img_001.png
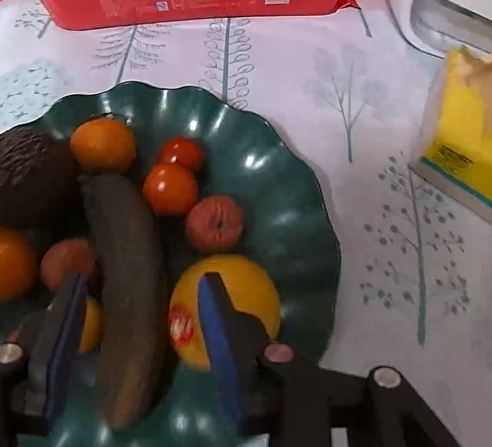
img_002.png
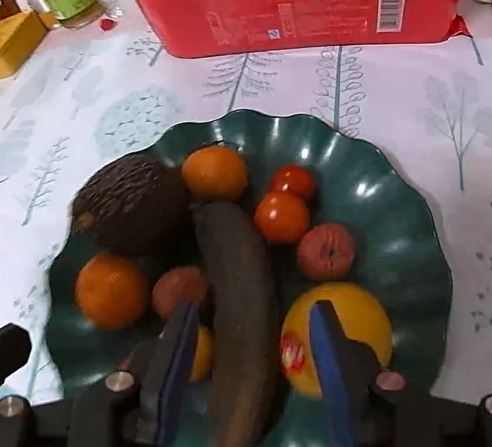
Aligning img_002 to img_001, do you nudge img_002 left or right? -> Left
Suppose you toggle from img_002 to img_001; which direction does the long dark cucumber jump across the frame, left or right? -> Left
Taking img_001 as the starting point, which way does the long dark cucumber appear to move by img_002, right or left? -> Right
